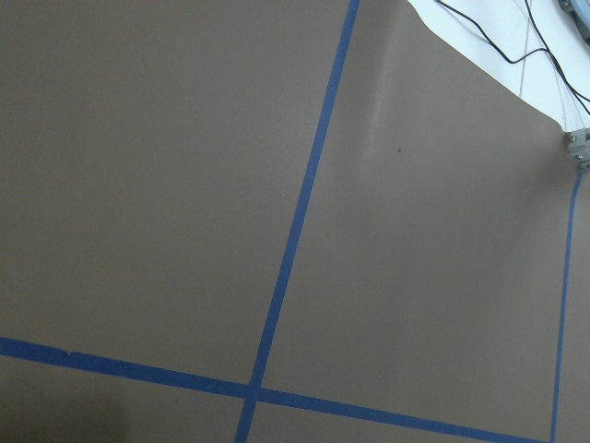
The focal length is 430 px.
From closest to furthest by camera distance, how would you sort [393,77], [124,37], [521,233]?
[124,37] → [393,77] → [521,233]

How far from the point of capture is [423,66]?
1.498 feet

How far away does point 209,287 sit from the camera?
319 millimetres

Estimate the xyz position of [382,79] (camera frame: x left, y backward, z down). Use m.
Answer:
(-0.086, -0.425, -0.142)

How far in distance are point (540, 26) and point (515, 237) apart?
1.651ft

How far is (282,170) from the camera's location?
0.36 meters

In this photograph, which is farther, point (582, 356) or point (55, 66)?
point (582, 356)

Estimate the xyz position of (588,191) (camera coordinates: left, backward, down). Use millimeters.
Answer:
(-413, -599, -45)

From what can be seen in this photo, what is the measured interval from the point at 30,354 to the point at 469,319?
397 millimetres

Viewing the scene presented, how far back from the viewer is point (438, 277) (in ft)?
1.43

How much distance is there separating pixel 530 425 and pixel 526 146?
13.04 inches

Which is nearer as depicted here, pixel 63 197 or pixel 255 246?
pixel 63 197

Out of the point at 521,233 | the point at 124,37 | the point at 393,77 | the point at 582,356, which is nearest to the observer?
the point at 124,37

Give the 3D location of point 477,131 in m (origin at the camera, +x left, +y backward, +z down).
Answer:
(-0.209, -0.490, -0.105)

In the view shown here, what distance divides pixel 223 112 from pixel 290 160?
0.07 metres

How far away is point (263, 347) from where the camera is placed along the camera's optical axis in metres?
0.34

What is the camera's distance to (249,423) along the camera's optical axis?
323 mm

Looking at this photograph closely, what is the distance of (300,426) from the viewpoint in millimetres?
343

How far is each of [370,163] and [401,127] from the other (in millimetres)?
59

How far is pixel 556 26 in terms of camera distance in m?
0.81

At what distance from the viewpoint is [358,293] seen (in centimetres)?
38.5

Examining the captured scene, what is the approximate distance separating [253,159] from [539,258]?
0.39 m

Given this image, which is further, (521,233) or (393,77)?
(521,233)
